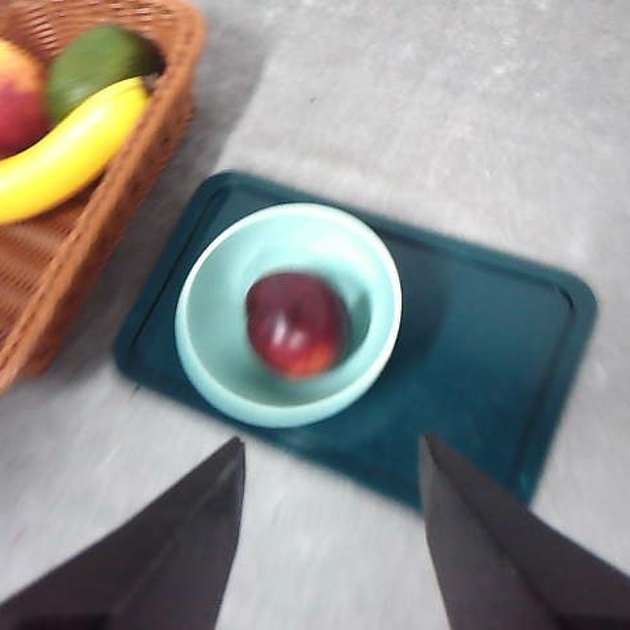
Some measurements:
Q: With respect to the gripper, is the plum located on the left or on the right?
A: Left
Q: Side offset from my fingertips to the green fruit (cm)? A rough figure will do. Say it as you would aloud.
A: Fifteen centimetres to the left
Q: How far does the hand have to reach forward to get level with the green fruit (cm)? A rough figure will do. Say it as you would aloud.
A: Thirty-one centimetres
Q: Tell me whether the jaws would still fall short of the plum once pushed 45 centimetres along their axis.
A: No
